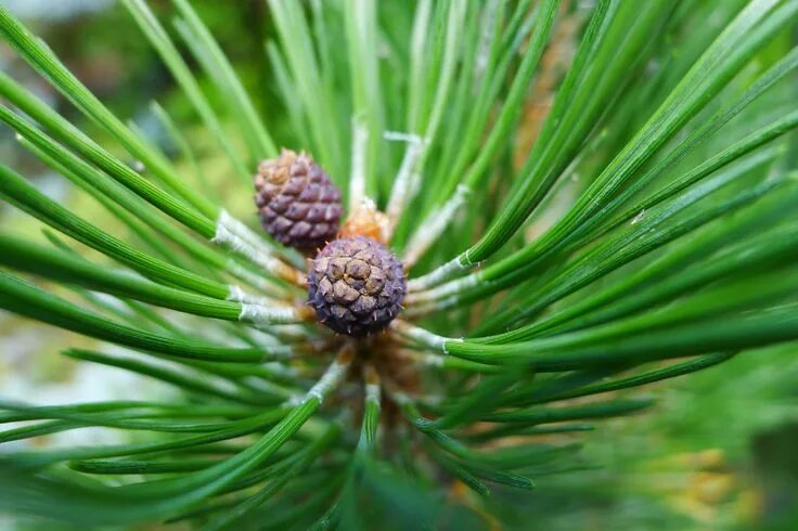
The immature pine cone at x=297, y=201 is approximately 1 cm in width.
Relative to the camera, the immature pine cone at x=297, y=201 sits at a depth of 13 cm.
